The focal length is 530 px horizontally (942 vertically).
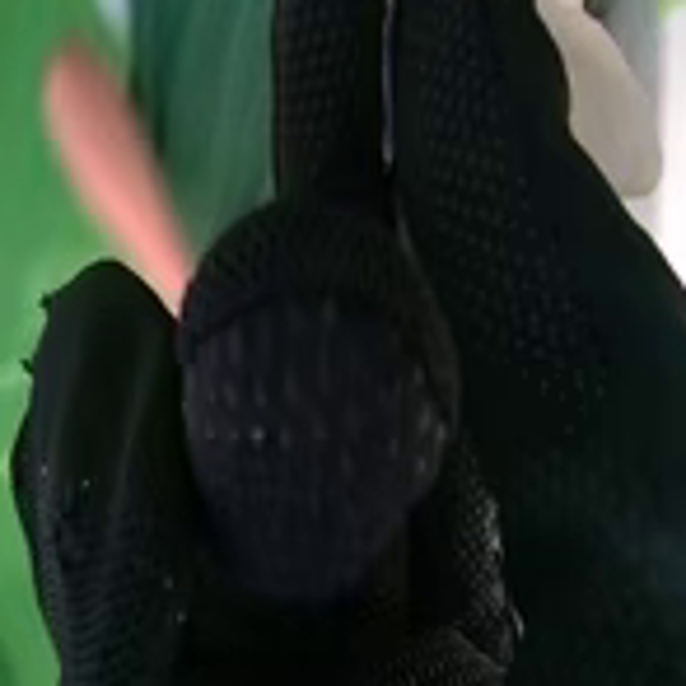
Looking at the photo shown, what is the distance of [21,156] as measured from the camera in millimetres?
861

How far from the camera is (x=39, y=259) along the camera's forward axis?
35.46 inches

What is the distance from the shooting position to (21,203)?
873mm

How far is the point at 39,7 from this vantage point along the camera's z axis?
828 millimetres

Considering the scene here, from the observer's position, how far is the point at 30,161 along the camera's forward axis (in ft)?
2.849

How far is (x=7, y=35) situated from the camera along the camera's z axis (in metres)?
0.818
